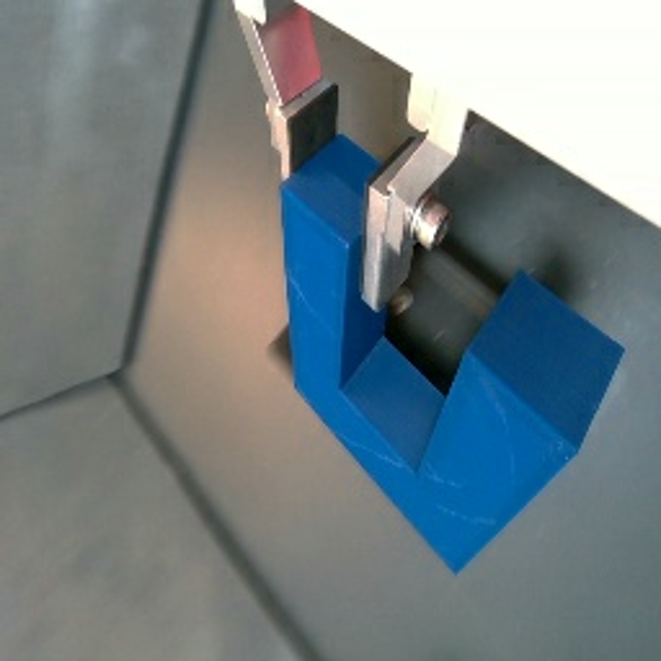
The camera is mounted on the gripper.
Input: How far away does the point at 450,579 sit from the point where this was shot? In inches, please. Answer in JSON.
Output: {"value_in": 8.8}
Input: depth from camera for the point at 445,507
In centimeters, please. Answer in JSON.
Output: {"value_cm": 15.3}
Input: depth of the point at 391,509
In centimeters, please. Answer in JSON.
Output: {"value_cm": 23.9}
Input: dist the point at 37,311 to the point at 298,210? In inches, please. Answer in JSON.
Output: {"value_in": 11.6}
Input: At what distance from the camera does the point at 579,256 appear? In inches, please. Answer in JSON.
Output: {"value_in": 6.9}
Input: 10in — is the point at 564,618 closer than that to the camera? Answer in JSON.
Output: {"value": true}
